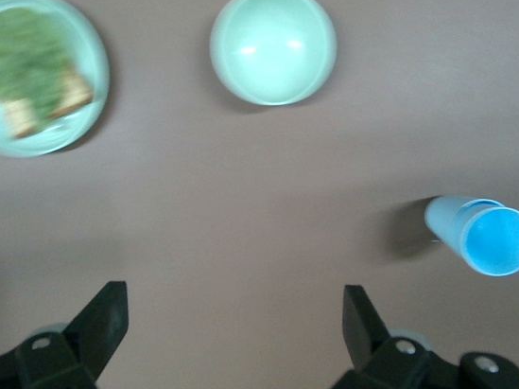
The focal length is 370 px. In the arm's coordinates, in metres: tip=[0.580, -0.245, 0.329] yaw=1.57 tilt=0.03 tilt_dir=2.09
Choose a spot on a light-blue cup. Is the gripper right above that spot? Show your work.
Light-blue cup: at (493, 235)
Going straight down, the gripper lands at: (245, 194)
Offset right in the image ~ 0.294 m
Offset up in the image ~ -0.047 m
Image right, in the arm's axes = (cos(yaw), sin(yaw)) = (cos(1.57), sin(1.57)) = (0.001, 1.000)
Image up, in the arm's axes = (-sin(yaw), cos(yaw)) = (-1.000, 0.001)
Move = offset right * image right + offset up * image up = 0.294 * (0.001, 1.000) + (-0.047) * (-1.000, 0.001) = (0.047, 0.294) m
Target = tip + move = (0.580, -0.245) + (0.047, 0.294) = (0.627, 0.049) m
Length of the move = sqrt(0.047**2 + 0.294**2) = 0.298 m
Lined up (within 0.02 m)? 0.298 >= 0.02, so no
